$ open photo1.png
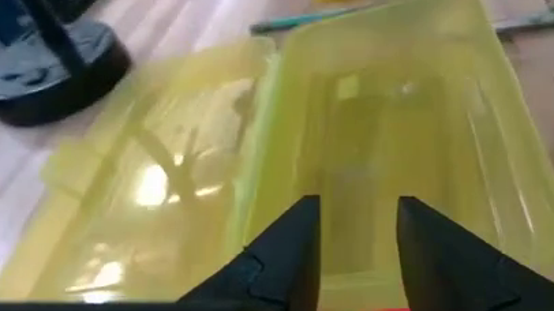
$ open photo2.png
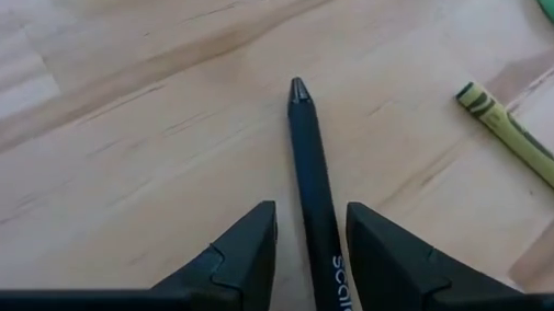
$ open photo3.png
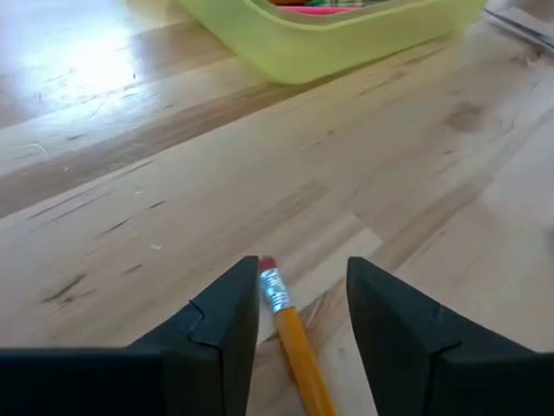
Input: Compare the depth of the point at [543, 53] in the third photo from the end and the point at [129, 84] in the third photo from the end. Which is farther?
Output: The point at [129, 84] in the third photo from the end
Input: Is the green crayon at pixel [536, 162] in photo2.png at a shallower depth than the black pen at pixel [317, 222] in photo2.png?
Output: No
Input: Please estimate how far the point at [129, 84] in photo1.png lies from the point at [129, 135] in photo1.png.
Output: 0.078 m
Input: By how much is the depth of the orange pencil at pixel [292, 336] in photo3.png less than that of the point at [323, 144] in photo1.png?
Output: 0.166 m
